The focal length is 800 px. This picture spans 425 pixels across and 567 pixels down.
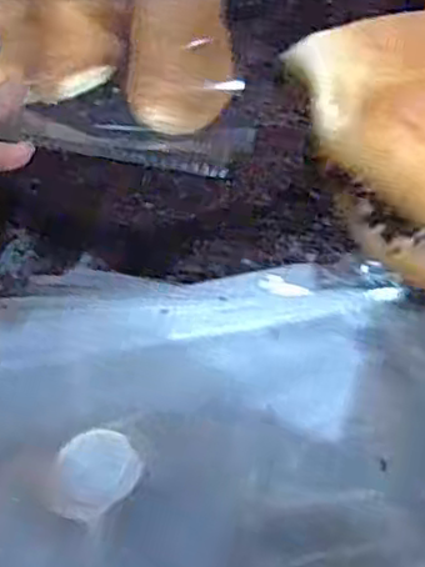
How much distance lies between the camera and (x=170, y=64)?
0.457m

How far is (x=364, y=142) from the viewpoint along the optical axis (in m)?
0.243

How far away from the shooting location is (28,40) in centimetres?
46.7

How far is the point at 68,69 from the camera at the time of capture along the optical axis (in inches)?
17.83

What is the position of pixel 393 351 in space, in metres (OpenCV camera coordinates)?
(0.105, 0.037, 0.483)

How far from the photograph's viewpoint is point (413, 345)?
1.603 feet

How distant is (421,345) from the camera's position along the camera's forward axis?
1.613ft

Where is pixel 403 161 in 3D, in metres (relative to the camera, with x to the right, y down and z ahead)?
(0.057, -0.037, 0.237)

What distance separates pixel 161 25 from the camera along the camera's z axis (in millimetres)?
455

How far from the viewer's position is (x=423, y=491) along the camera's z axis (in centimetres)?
48.2

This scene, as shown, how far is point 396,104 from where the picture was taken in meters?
0.249

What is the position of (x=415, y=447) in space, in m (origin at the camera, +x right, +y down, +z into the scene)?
(0.116, 0.091, 0.484)
